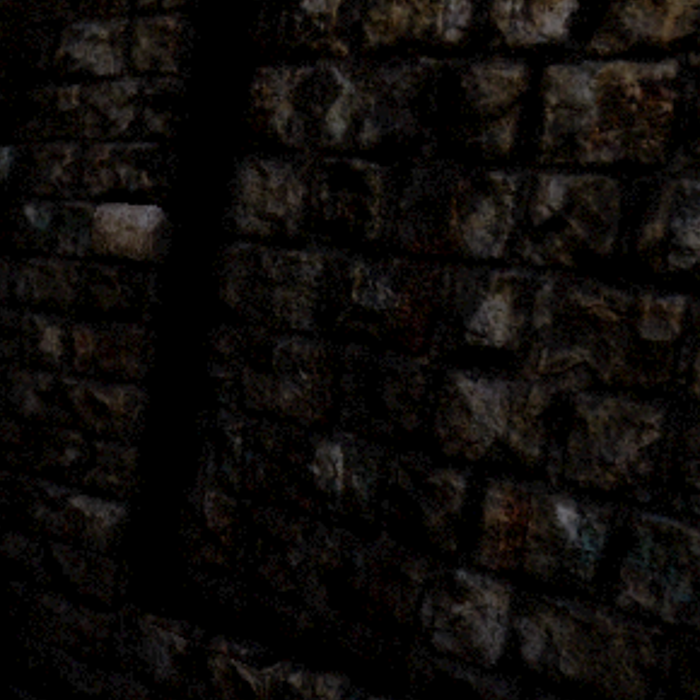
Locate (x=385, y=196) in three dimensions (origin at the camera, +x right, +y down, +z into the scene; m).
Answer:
(0.18, -0.73, 4.03)

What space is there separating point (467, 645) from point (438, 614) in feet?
0.67

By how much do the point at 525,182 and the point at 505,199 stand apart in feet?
0.37

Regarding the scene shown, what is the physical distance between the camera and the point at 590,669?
10.9 ft

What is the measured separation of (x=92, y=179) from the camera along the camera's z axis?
4.57 metres

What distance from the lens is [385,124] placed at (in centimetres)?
406

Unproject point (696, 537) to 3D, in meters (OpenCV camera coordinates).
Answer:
(1.47, 0.81, 3.20)

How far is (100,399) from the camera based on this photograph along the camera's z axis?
14.6ft

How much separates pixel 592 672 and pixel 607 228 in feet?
6.52

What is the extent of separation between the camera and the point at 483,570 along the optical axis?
142 inches

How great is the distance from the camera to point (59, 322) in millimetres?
4628

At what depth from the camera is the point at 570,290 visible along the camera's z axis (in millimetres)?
3554

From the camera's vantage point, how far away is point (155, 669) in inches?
164

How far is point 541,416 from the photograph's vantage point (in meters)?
3.55

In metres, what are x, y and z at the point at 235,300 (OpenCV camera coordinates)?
(-0.64, -0.24, 4.40)

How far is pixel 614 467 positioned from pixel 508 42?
2.02m
